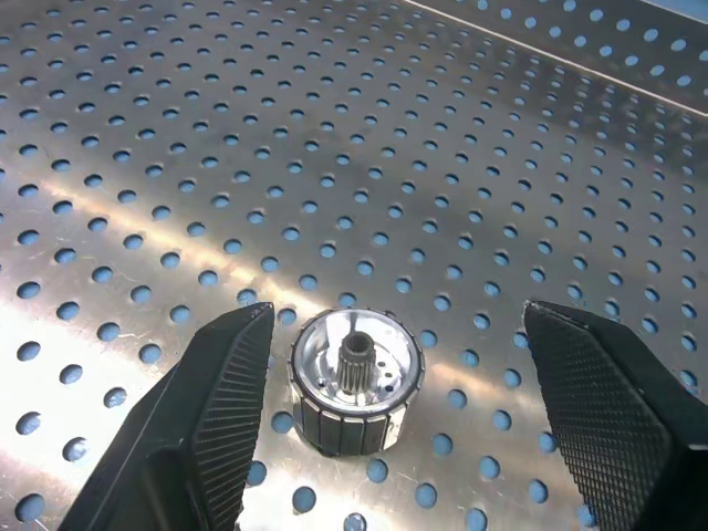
Say how far the spot at [58, 114] is from the spot at [407, 249].
[A] 27.0 cm [B] 15.9 cm [C] 45.8 cm
B
Which one is closer up, the spot at [315, 155] or the spot at [240, 388]?
[A] the spot at [315, 155] [B] the spot at [240, 388]
B
What's the camera depth reading for the spot at [368, 71]?
[A] 23.5 cm [B] 98.3 cm [C] 11.5 cm [D] 48.1 cm
A
Depth of the spot at [58, 114] from the viewer?
[A] 30.4 cm [B] 18.5 cm
B
What's the range from the camera to the spot at [407, 249]?
[A] 25.3 cm [B] 17.6 cm
B
Camera-wise, the spot at [24, 404] or the spot at [639, 53], which is closer?
[A] the spot at [24, 404] [B] the spot at [639, 53]
A
what's the real distance the spot at [315, 155] to the spot at [639, 53]
[A] 31.5 cm [B] 47.6 cm [C] 71.8 cm [D] 20.9 cm
D
